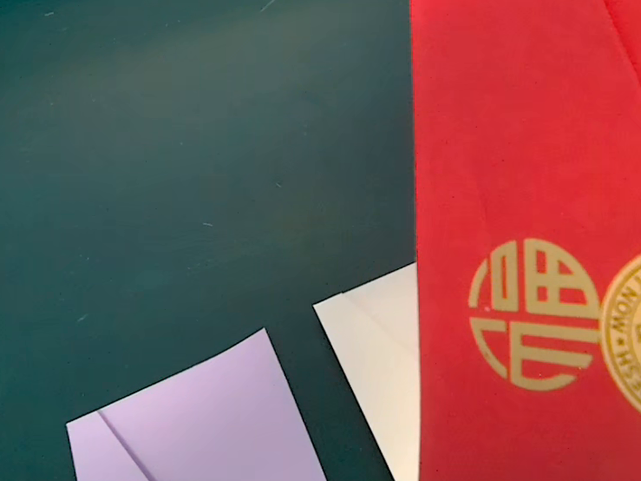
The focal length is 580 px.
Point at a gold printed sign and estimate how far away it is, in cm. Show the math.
Location: (531, 284)
Endpoints: (529, 389), (539, 238)
Size in the image = √((539 - 529)² + (389 - 238)²) = 151 px
Real size ≈ 2.5 cm
Distance = focal length · real size / size in the image = 580 · 2.5 / 151 = 9.6 cm
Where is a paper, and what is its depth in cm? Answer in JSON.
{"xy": [369, 320], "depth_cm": 31.4}
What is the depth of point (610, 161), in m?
0.092
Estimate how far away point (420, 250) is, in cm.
11.0
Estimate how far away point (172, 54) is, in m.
0.431
